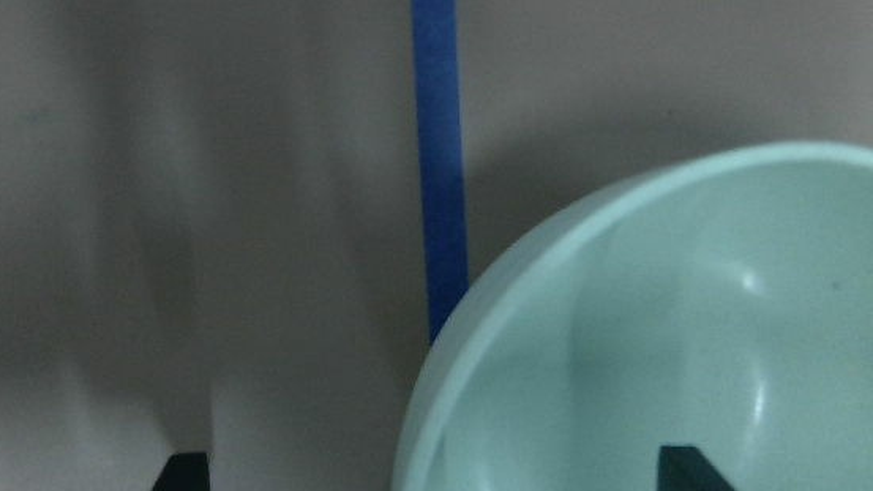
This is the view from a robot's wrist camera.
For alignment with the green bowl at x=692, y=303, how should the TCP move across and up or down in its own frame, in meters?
Right by 0.059 m and up by 0.035 m.
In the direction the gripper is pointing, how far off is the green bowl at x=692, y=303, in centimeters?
0.5 cm.
